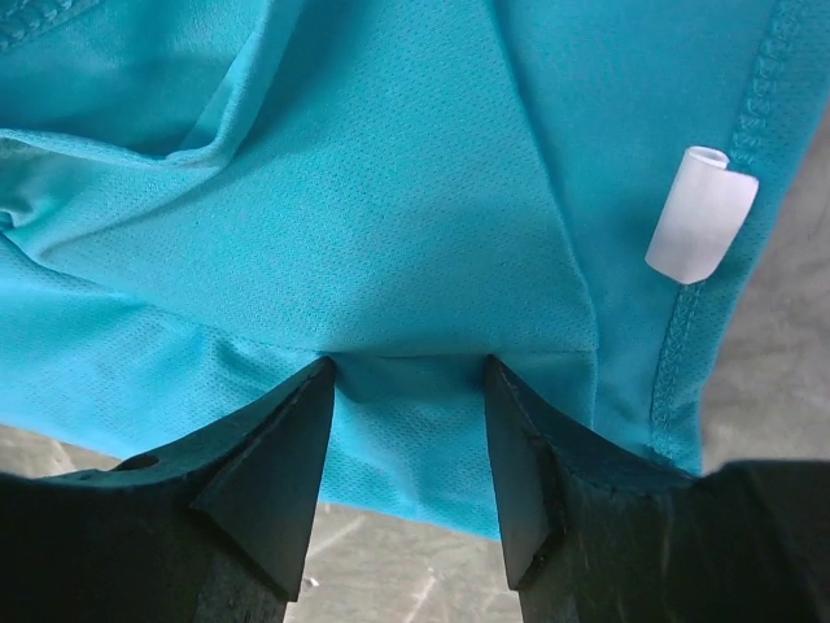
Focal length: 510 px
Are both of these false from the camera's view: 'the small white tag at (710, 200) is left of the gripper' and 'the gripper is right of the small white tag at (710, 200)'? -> Yes.
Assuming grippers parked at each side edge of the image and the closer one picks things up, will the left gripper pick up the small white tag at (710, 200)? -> No.
